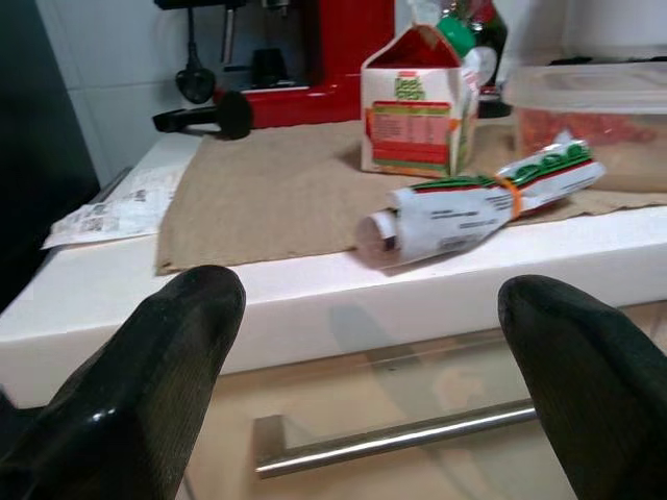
**Question:** Tapping the green cap at (x=462, y=39) on its right edge sends it which way, toward the centre or away from the centre of the image?
**Answer:** toward the centre

**Question:** If this photo were flipped top to bottom, which half would the green cap at (x=462, y=39) appear in, right or left?
**Answer:** right

